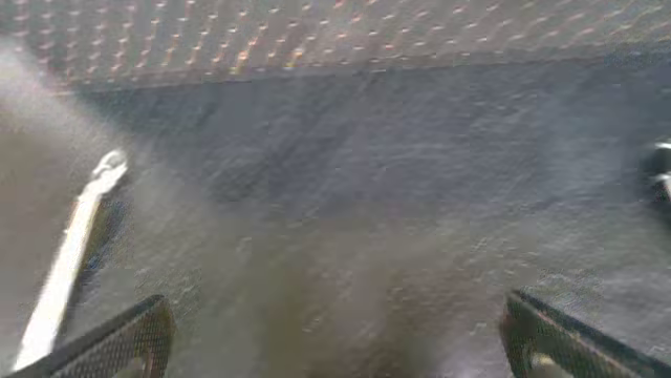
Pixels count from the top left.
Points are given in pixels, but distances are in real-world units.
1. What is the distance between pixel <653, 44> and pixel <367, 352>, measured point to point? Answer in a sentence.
The Euclidean distance from pixel <653, 44> to pixel <367, 352> measures 32.6 cm.
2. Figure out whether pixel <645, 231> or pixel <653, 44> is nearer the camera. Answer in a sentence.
Of pixel <653, 44> and pixel <645, 231>, the lower depth value goes to pixel <645, 231>.
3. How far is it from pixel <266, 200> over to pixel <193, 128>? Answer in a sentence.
distance from pixel <266, 200> to pixel <193, 128> is roughly 10.9 cm
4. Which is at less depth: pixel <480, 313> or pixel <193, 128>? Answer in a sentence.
Comparing how far pixel <480, 313> and pixel <193, 128> are from the camera, the nearer is pixel <480, 313>.
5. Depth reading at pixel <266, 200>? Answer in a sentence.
The camera is separated from pixel <266, 200> by 25.9 cm.
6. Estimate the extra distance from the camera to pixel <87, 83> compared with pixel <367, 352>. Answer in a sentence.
Measured from the camera, pixel <87, 83> sits behind pixel <367, 352> by 14.4 cm.
